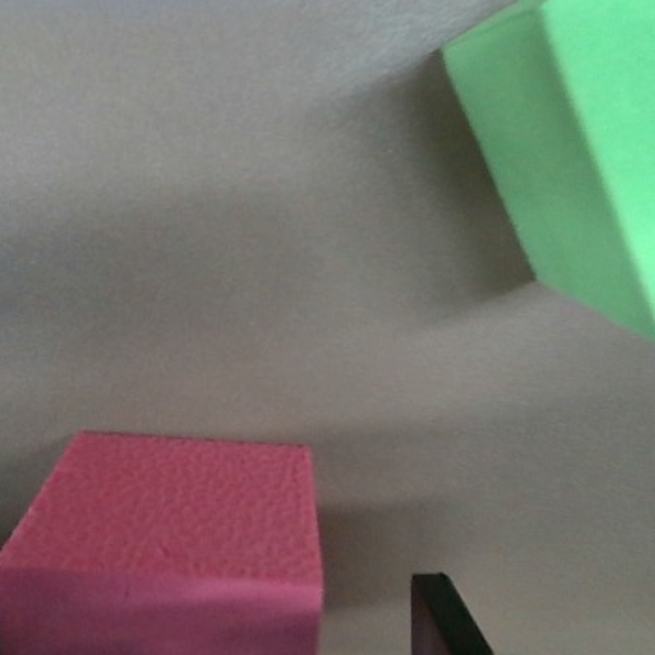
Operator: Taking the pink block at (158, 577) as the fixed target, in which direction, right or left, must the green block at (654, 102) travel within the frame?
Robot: Left.
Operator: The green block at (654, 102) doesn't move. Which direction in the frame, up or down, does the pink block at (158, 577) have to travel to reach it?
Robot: Up.
